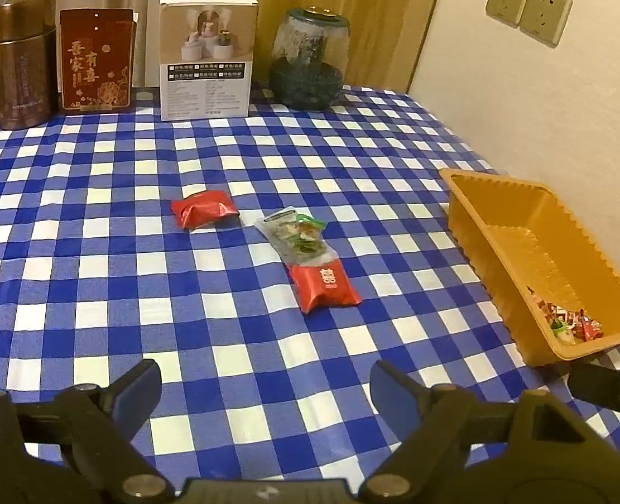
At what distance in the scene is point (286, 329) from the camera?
13.61 inches

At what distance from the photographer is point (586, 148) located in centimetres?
50.0

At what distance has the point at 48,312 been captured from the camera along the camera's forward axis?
29.6cm

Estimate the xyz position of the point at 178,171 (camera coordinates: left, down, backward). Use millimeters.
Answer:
(159, -100, -483)

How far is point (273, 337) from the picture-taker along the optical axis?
1.115 feet

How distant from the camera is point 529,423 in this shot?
0.247 feet

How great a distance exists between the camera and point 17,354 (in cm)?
25.9

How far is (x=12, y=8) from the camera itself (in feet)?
1.226

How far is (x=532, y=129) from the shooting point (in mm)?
587

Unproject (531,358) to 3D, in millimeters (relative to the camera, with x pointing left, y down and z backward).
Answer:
(-219, 101, -358)

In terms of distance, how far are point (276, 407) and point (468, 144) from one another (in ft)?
2.050

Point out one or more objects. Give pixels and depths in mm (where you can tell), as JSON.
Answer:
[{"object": "brown canister", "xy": [17, 60], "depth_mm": 418}, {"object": "dark glass jar", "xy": [306, 60]}, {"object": "white carton", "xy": [206, 54], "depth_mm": 518}, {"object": "blue-and-white checked cloth", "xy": [65, 269], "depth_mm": 333}, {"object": "crumpled red wrapper", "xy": [203, 209], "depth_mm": 409}]

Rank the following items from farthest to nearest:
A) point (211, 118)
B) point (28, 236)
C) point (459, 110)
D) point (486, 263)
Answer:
point (459, 110) → point (211, 118) → point (486, 263) → point (28, 236)

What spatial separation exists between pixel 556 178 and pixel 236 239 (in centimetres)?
49.2

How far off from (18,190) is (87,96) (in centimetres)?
20.4

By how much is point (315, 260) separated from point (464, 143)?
19.20 inches

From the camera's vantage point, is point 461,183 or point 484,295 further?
point 461,183

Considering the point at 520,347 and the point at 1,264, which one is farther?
the point at 520,347
